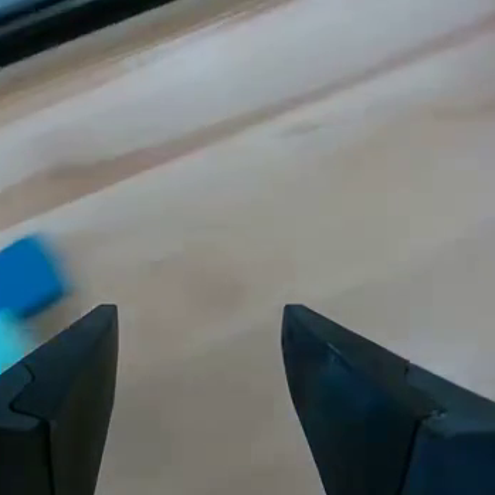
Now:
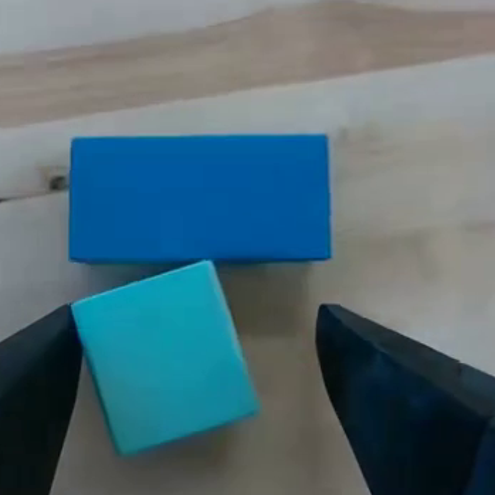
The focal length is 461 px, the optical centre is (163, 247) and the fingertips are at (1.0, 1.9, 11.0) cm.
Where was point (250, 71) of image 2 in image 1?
[19, 213]
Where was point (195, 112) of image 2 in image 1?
out of view
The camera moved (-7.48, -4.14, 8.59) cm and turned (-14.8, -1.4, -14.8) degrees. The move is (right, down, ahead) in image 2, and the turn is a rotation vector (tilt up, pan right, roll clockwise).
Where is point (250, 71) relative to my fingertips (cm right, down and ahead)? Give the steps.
In image 1: (19, 213)
Lens distortion: small
With the camera's turn undone = (19, 213) rotated by (14.8, 1.4, 14.8) degrees = (52, 53)
Disparity in x = 52 − 250 = -198 px
Pixels from centre = 52 − 163 = -111 px
Depth = (focal length × move right − pixels from centre × move ahead) ÷ disparity = (461 × (-7.48) − (-111) × 8.59) ÷ (-198) = (-3448.28 − (-953.49)) ÷ (-198) = -2494.79 ÷ (-198) = 12.6 cm
Right of the camera = (x − centre x) × depth ÷ focal length = (250 − 163) × 12.6 ÷ 461 = 2.4 cm
Down from the camera = (y − centre y) × depth ÷ focal length = (71 − 247) × 12.6 ÷ 461 = -4.8 cm
Offset = (right, down, depth) − fingertips = (2.4, -4.8, 12.6) − (1.0, 1.9, 11.0) = (1.4, -6.7, 1.6) cm
Would the fingertips close on that exact spot? no
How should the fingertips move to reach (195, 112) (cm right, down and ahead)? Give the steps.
In image 1: out of view, so can't triangulate
Depth ≈ 12.5 cm
Right of the camera = (x − centre x) × depth ÷ focal length = (195 − 163) × 12.5 ÷ 461 = 0.9 cm
Down from the camera = (y − centre y) × depth ÷ focal length = (112 − 247) × 12.5 ÷ 461 = -3.7 cm
Offset = (right, down, depth) − fingertips = (0.9, -3.7, 12.5) − (1.0, 1.9, 11.0) = (-0.1, -5.6, 1.5) cm
Would the fingertips close on that exact spot? no
